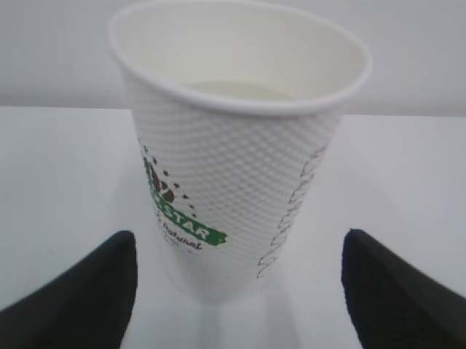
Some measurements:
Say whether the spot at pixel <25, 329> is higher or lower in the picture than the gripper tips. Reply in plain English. The spot at pixel <25, 329> is lower in the picture.
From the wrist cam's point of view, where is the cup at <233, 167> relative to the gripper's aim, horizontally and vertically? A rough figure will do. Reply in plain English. The end effector points straight at the cup at <233, 167> after shifting 0cm to the left and 4cm up.
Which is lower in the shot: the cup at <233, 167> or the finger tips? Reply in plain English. The finger tips are lower in the shot.
